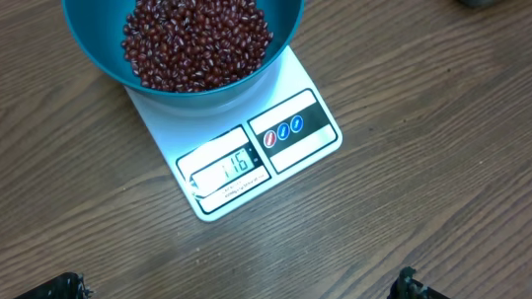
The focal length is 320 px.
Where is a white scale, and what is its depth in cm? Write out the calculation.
Pixel: (237, 146)
Opposite edges: (165, 157), (309, 77)
Size in pixels = √((309 - 165)² + (157 - 77)²) = 165 px
Actual size ≈ 15.1 cm
Distance from the camera = focal length · actual size / size in pixels = 320 · 15.1 / 165 = 29.3 cm
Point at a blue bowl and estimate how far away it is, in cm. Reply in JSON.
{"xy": [95, 16], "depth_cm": 24.6}
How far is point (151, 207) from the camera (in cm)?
29.4
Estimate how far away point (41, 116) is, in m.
0.306
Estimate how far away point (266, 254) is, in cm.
29.1
